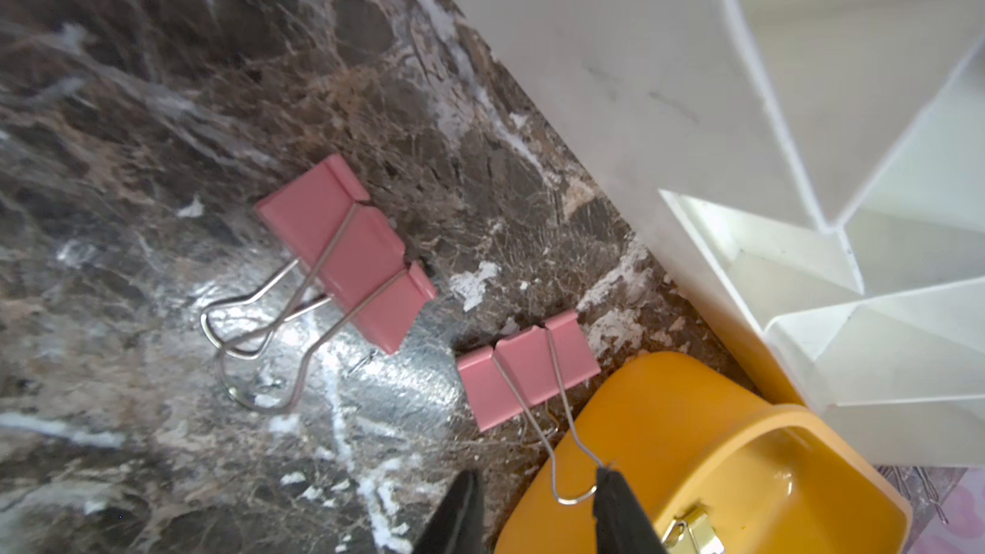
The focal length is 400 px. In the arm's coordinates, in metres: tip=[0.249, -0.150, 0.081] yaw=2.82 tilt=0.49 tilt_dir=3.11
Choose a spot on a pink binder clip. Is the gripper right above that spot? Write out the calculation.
Pink binder clip: pixel (322, 214)
Going straight down, the gripper lands at: (459, 355)
Offset right in the picture ≈ -0.036 m
Offset up in the picture ≈ 0.055 m
Picture right, in the arm's axes = (cos(yaw), sin(yaw)) = (cos(2.82), sin(2.82)) = (-0.949, 0.316)
Picture up, in the arm's axes = (-sin(yaw), cos(yaw)) = (-0.316, -0.949)
Move = offset right * picture right + offset up * picture up = -0.036 * (-0.949, 0.316) + 0.055 * (-0.316, -0.949) = (0.017, -0.064) m
Target = tip + move = (0.249, -0.150) + (0.017, -0.064) = (0.266, -0.214) m
Length of the move = sqrt(0.017^2 + (-0.064)^2) = 0.066 m
Lined up (within 0.02 m)? 0.066 >= 0.02, so no
